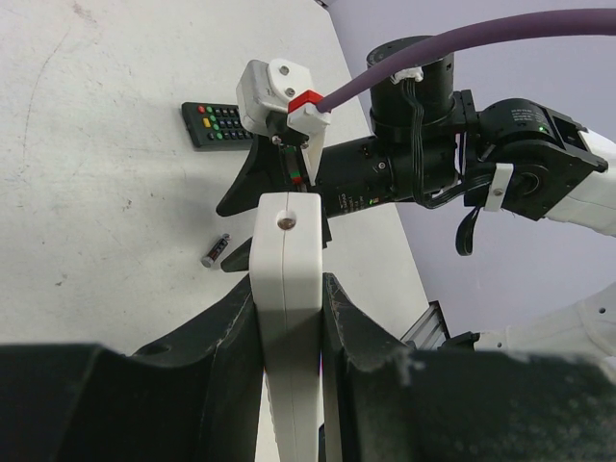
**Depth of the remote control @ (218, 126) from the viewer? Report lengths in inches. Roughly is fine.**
Somewhere near 16 in.

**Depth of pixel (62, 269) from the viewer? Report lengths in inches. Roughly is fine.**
Somewhere near 10 in.

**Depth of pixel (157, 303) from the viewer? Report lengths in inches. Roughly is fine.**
Somewhere near 12 in.

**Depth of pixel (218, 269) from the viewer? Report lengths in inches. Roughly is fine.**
Somewhere near 14 in.

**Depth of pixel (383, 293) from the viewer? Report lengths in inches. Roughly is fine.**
Somewhere near 25 in.

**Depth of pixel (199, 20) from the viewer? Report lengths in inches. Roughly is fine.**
Somewhere near 18 in.

